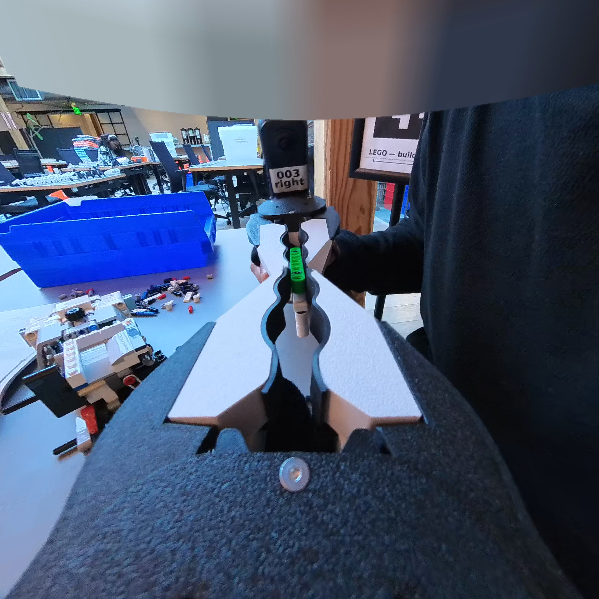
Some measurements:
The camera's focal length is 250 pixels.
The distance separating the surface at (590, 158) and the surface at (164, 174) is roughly six hundred seven centimetres.
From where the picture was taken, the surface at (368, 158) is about sixty-two centimetres away.
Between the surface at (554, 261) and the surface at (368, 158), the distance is fifty-five centimetres.
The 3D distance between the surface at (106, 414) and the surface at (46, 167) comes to six hundred forty-eight centimetres.
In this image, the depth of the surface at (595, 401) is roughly sixteen centimetres.
